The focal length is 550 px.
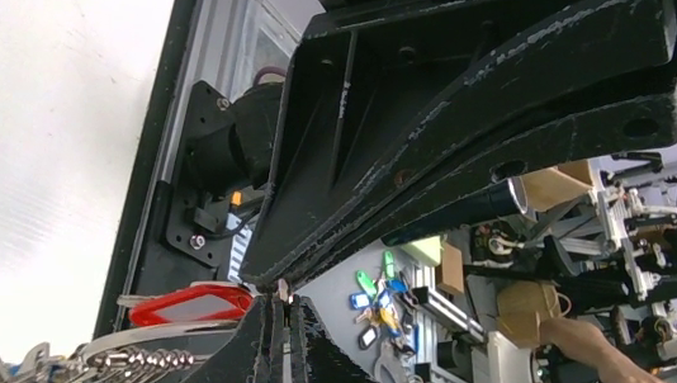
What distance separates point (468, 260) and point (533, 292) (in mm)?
506

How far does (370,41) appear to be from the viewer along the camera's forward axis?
169mm

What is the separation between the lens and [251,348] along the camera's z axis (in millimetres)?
99

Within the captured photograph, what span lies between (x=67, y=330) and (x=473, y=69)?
0.360m

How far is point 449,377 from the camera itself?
0.868 metres

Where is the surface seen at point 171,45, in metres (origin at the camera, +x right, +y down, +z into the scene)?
(-0.176, -0.153, 0.580)

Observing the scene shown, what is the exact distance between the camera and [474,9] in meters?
0.147

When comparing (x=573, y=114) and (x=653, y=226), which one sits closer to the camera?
(x=573, y=114)

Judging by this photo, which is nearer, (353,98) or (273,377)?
(273,377)

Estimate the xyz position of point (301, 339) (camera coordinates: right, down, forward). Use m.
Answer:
(-0.007, 0.029, 0.104)

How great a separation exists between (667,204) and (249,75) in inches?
158.66

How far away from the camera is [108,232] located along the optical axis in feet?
1.437

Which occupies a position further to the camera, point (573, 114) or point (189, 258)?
point (189, 258)

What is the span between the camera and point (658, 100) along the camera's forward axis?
0.467 feet

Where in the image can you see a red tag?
(186, 306)

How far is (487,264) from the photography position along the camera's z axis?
3592 millimetres

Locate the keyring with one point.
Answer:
(155, 336)

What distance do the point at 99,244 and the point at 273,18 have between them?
0.444m

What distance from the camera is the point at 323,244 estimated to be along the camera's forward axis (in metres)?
0.159
